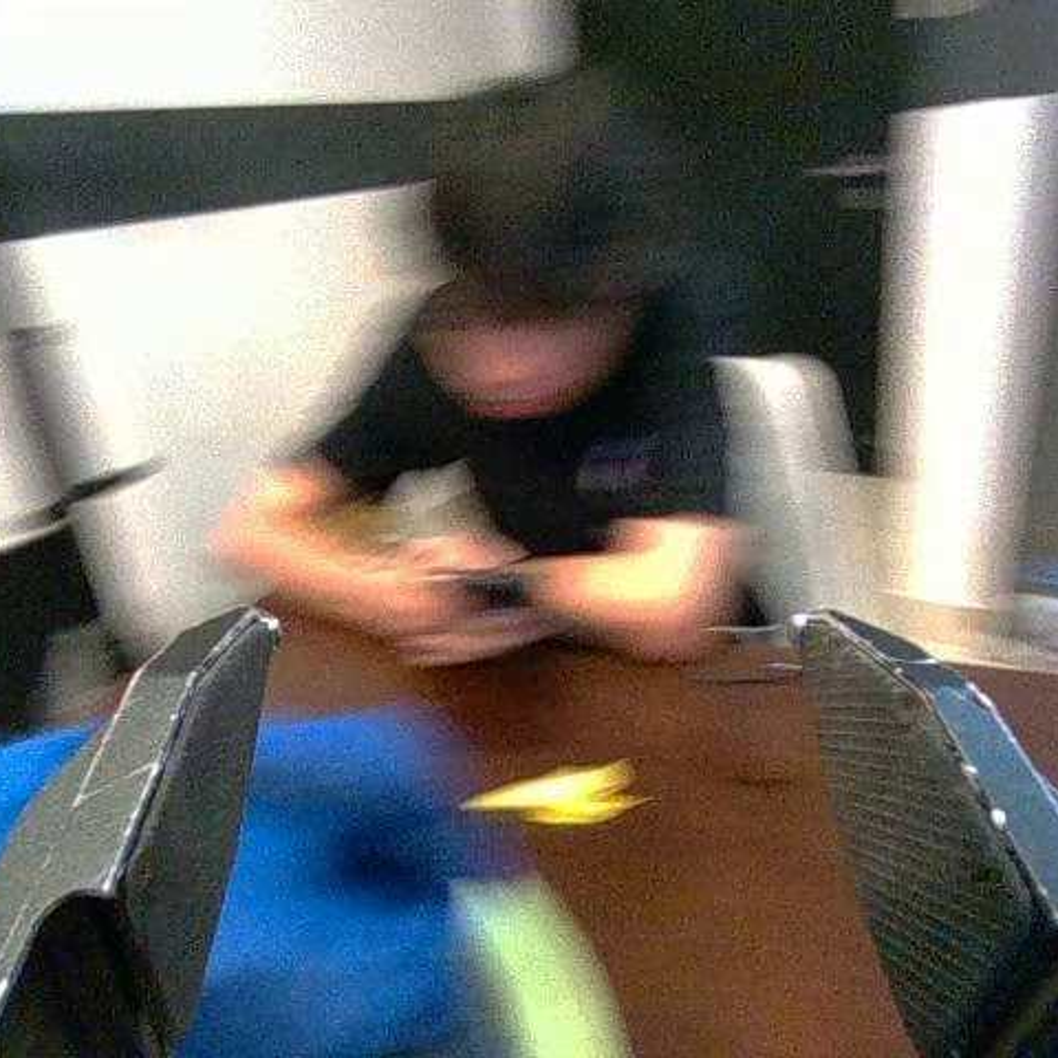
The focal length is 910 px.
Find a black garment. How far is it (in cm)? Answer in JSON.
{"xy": [640, 450], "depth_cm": 78.5}
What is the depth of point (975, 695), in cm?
8.3
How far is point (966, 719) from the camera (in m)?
0.08
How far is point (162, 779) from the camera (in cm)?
7.5
